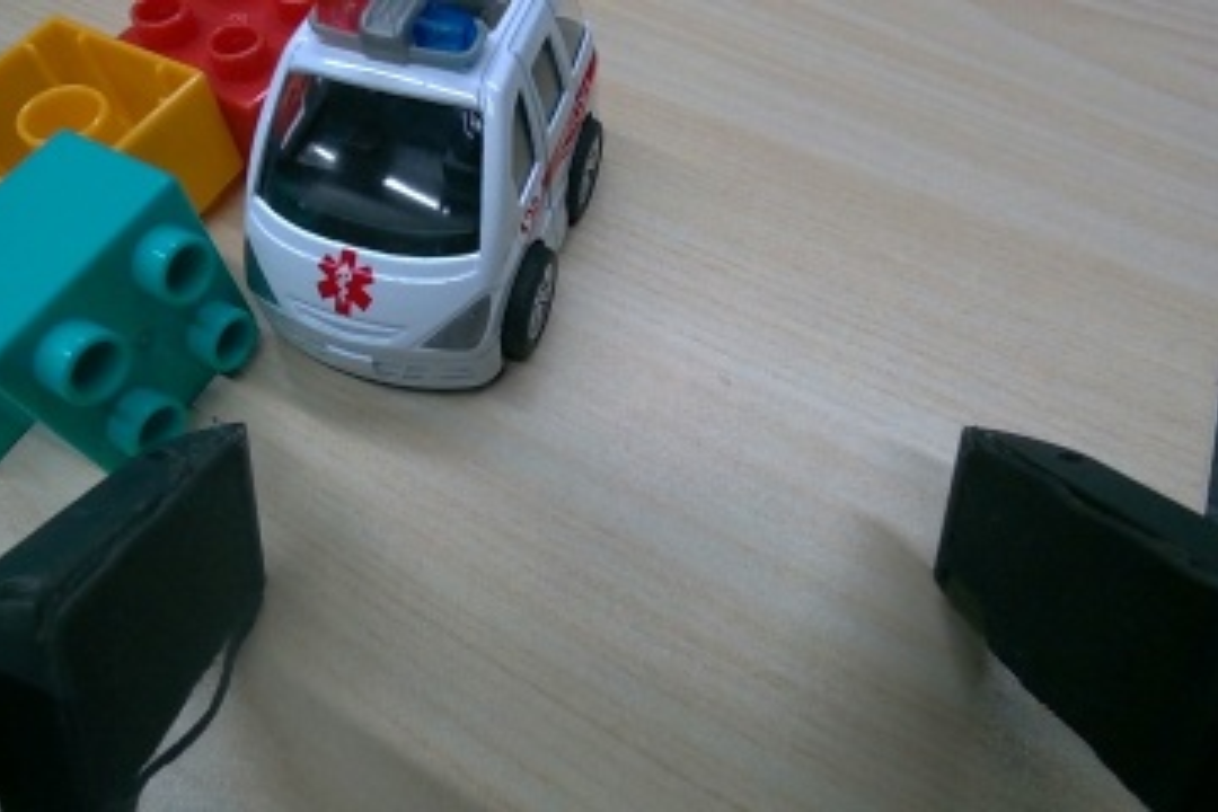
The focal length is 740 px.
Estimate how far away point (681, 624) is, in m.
0.095
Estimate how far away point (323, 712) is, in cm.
9.1
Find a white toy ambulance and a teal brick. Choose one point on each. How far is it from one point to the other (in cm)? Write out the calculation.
White toy ambulance: at (427, 187), depth ≈ 9.5 cm
Teal brick: at (5, 296), depth ≈ 8.2 cm
Gap in the image plane ≈ 4.8 cm
Depth gap = 9.5 − 8.2 = 1.3 cm
Total distance = √(gap in the image plane² + depth gap²) = √(4.8² + 1.3²) = 5.0 cm
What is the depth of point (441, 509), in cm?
10.3
